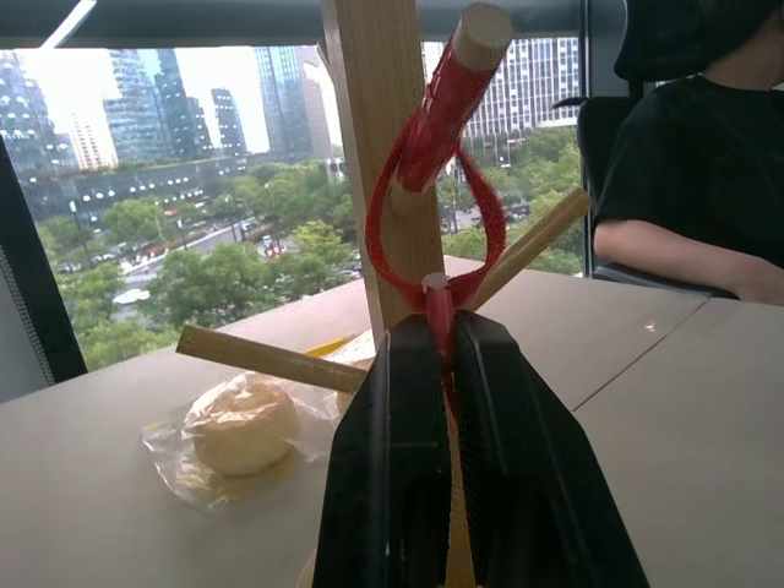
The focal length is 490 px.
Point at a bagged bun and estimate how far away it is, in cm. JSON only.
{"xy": [243, 423], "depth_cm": 31.3}
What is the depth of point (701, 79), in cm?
84.3
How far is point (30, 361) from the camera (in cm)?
62.9
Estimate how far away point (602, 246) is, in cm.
84.0
